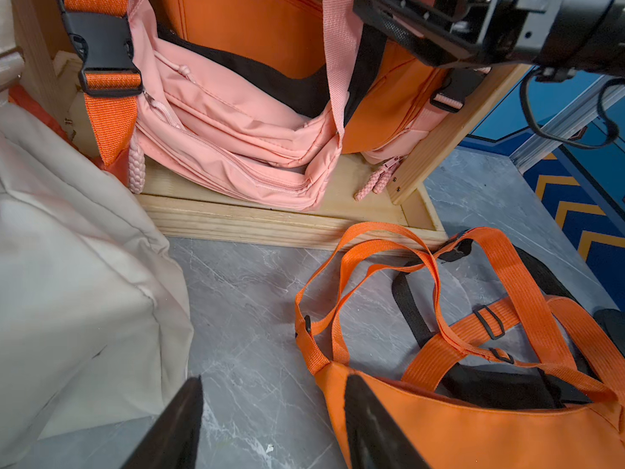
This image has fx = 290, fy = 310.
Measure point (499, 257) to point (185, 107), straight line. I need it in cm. 50.2 cm
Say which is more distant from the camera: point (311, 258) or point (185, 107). point (311, 258)
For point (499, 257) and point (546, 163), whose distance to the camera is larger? point (546, 163)
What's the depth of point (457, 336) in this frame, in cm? 42.2 cm
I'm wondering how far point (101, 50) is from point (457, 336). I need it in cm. 48.6 cm
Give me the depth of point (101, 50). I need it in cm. 17.8 cm
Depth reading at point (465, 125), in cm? 40.7 cm
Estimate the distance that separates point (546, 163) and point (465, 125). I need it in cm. 58.8 cm
